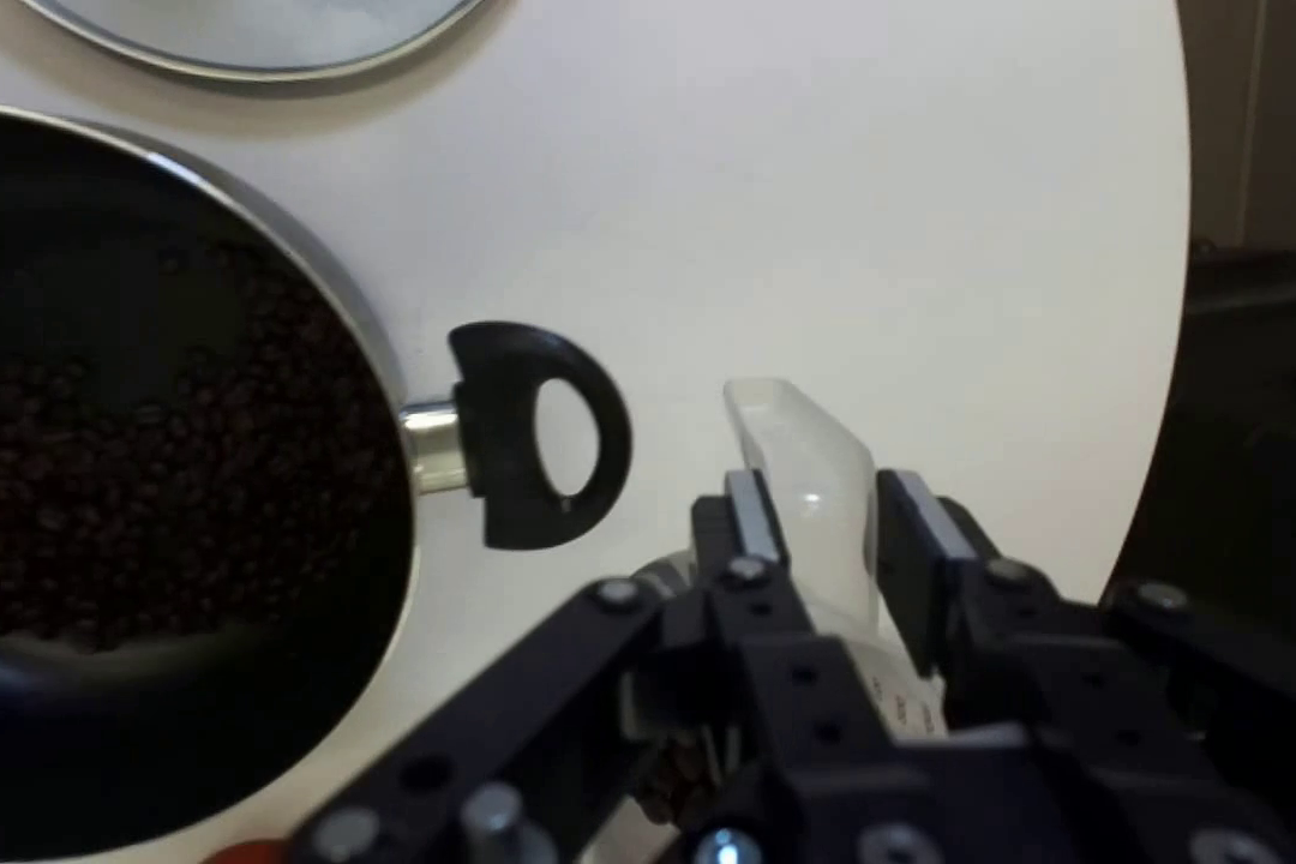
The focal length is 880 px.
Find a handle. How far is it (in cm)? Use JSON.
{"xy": [510, 355], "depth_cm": 28.5}
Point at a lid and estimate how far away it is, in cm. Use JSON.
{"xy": [233, 40], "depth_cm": 33.4}
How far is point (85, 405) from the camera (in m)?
0.35
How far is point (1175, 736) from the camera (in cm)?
8.9
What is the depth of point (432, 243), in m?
0.37
